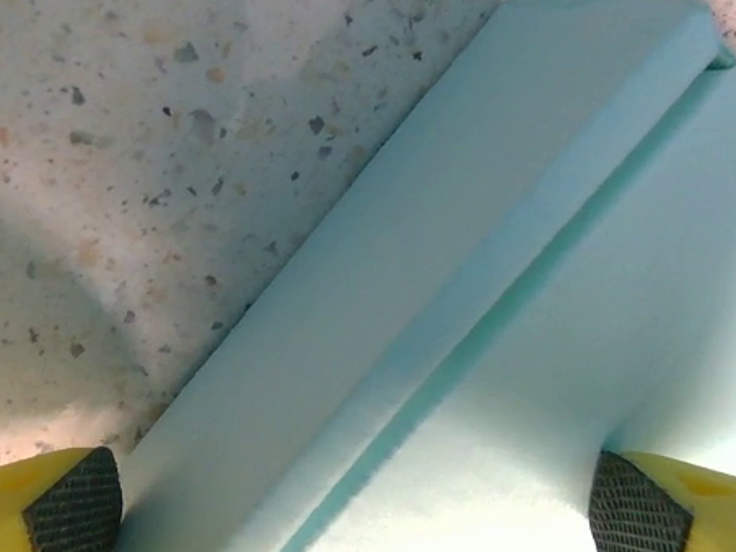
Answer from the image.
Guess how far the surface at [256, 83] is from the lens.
9.0 centimetres
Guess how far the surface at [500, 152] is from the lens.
7.6 centimetres
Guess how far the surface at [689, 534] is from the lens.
7.0 centimetres
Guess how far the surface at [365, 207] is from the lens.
9.4 centimetres
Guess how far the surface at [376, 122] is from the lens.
10.0 centimetres
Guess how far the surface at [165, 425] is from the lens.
10.4 centimetres
